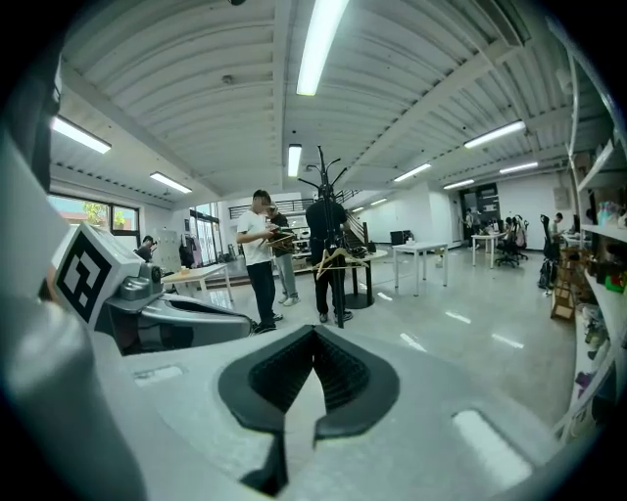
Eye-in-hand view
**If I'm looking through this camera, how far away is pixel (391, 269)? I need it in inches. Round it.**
141 in

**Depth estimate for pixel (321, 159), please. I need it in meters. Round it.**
1.00 m

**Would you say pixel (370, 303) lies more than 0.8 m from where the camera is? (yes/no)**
yes

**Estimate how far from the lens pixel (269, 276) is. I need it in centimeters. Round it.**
171 cm

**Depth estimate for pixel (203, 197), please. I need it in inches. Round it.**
143 in

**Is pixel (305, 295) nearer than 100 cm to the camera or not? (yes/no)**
no

